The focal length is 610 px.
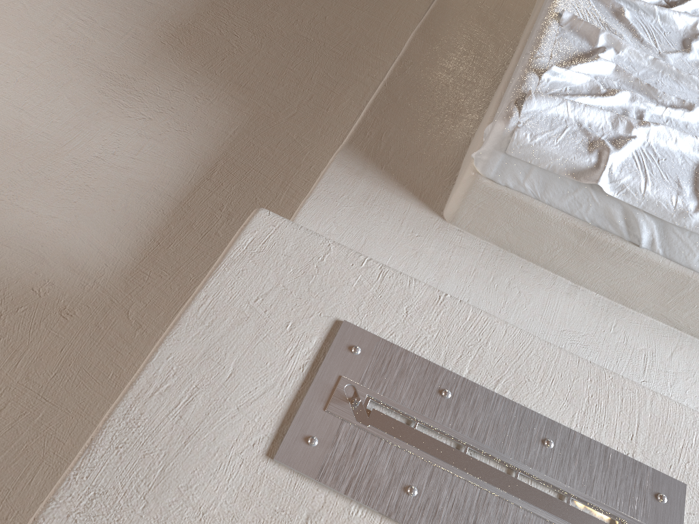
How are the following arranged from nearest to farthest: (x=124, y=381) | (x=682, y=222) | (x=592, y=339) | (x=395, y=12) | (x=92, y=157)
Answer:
1. (x=682, y=222)
2. (x=124, y=381)
3. (x=592, y=339)
4. (x=92, y=157)
5. (x=395, y=12)

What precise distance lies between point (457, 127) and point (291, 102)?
25.7 inches

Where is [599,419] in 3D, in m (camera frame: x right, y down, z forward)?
(0.49, 0.31, 1.18)

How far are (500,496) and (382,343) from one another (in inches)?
13.4

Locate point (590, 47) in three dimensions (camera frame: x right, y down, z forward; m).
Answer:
(0.71, -0.63, 1.80)

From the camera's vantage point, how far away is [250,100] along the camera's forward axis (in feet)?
7.54

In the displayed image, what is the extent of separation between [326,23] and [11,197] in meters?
1.49

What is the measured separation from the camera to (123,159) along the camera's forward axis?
6.67ft

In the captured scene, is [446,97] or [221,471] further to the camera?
[446,97]

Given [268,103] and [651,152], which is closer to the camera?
[651,152]

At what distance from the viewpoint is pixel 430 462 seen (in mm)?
1059

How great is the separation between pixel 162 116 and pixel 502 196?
1.24 metres

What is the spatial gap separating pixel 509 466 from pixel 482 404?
0.38 feet

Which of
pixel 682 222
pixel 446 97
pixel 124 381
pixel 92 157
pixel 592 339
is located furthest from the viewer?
pixel 446 97

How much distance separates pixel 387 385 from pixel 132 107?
5.10 ft

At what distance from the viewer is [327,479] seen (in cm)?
101

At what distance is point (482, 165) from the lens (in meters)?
1.66

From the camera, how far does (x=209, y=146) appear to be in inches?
84.1

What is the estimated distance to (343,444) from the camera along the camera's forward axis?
1050 millimetres

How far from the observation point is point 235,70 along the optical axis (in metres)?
2.37

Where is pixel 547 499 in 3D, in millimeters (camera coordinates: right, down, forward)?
(347, 419, 1060)

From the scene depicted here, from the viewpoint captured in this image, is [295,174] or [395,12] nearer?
[295,174]

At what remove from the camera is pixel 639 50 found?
1.78 metres
